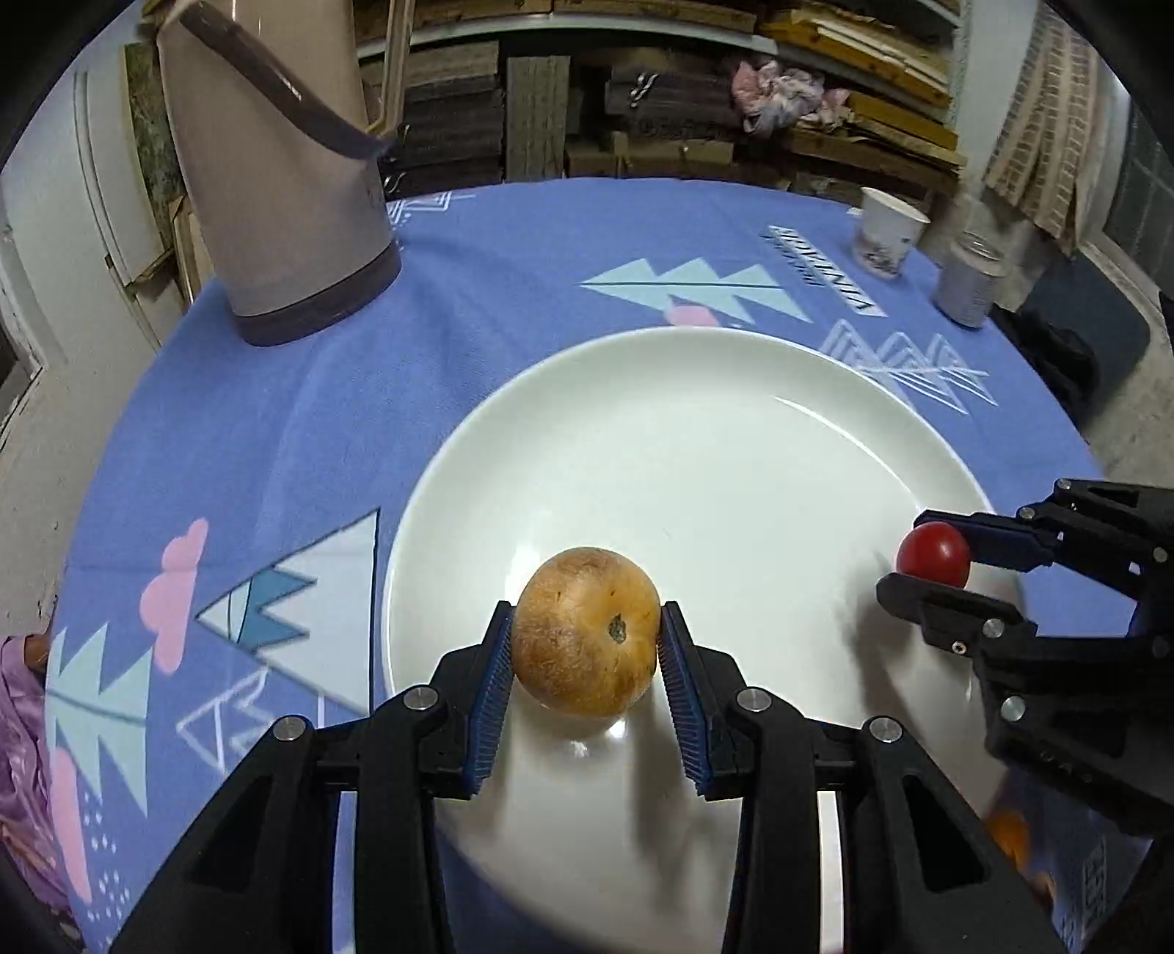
[request] To get the tall beige thermos jug at (307, 263) sharp after focusing on the tan round fruit at (585, 630), would the focus have to move farther out?
[reply] yes
[request] In a swap of the tan round fruit at (585, 630) and the tall beige thermos jug at (307, 263), is the tan round fruit at (585, 630)'s trip across the image toward the right or left?
[reply] left
[request] Someone behind the camera has a finger on the tall beige thermos jug at (307, 263). Should I tell them to slide it left or right to reach the tan round fruit at (585, 630)?
[reply] right
[request] To group a napkin with the white oval ceramic platter at (764, 481), which side of the photo, right or left, should it be placed on?
[reply] right
